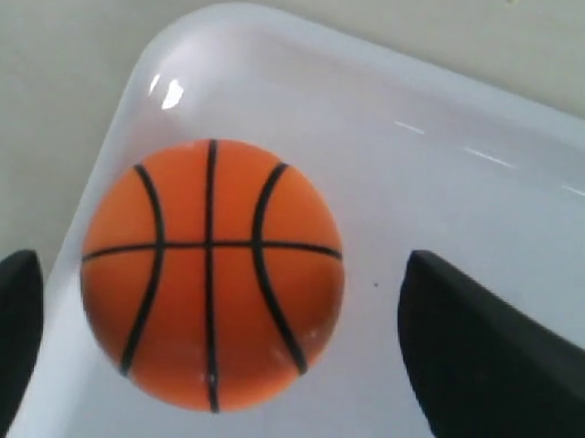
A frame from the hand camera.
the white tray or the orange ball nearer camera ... The orange ball.
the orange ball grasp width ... 5.3 cm.
